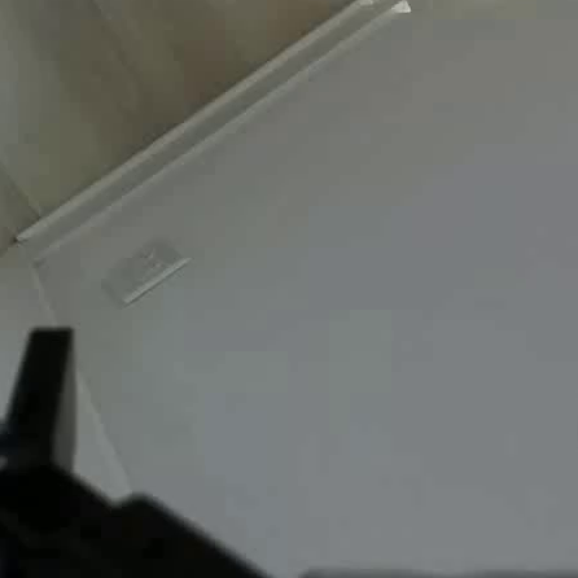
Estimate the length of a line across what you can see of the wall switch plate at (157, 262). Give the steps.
Physical size ≈ 8.0 cm
Edges: (110, 295), (174, 248)
Size in pixels = √((174 - 110)² + (295 - 248)²) = 79 px
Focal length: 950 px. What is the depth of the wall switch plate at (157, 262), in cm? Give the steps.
Distance = focal length × physical size / size in pixels = 950 × 8.0 / 79 = 96.2 cm
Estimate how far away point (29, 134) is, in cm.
134.2
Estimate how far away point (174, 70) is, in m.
1.38
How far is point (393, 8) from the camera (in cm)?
138.4
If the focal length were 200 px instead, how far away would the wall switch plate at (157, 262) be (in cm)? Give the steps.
Distance = focal length × physical size / size in pixels = 200 × 8.0 / 79 = 20.3 cm
